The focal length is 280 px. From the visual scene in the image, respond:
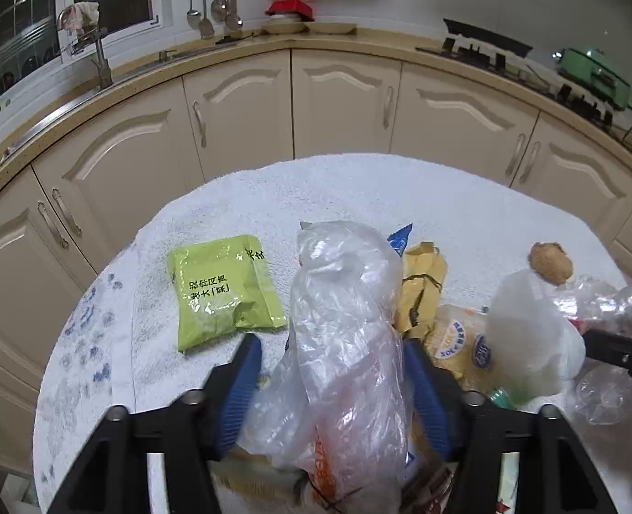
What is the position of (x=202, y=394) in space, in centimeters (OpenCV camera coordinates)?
(-3.4, 4.0, 7.4)

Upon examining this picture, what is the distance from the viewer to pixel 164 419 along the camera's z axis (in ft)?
0.213

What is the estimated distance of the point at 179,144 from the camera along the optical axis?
0.691 meters

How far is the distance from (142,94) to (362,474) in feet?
2.547

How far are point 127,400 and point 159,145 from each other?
0.698m

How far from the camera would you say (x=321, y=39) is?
29.54 inches

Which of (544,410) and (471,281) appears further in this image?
(471,281)

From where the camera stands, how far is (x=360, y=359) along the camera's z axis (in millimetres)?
92

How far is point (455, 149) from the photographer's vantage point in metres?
0.736

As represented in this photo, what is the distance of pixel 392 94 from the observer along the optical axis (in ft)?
2.412

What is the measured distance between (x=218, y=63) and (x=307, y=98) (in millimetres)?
357

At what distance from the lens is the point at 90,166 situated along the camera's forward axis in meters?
0.502

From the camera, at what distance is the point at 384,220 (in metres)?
0.238

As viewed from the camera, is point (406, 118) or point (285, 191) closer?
point (285, 191)

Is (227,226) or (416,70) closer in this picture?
(227,226)

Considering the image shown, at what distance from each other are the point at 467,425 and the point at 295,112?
42.60 inches

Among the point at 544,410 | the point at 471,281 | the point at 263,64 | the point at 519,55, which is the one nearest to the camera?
the point at 544,410

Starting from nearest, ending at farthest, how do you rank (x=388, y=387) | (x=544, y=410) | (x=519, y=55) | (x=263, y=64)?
(x=544, y=410) → (x=388, y=387) → (x=519, y=55) → (x=263, y=64)

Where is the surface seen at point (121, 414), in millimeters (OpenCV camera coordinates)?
(-59, 45, 63)

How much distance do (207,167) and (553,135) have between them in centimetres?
97.6

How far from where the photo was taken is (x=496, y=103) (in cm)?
57.2

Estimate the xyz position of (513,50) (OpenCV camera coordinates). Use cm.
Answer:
(53.1, -58.5, 51.1)

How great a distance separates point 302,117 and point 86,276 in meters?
0.870
